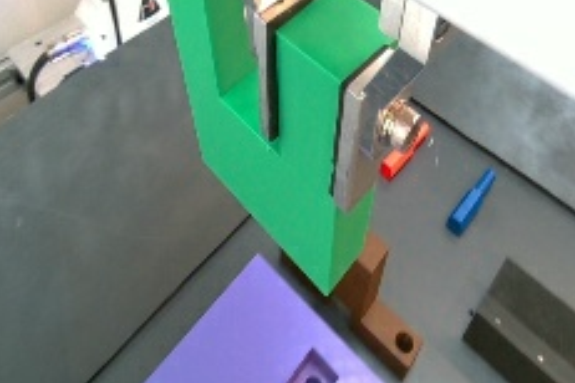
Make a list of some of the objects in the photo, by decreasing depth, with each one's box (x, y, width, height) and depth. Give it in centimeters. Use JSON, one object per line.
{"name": "blue plastic peg", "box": [446, 169, 49, 67], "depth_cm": 49.6}
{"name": "brown plastic part", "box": [281, 234, 142, 144], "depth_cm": 41.0}

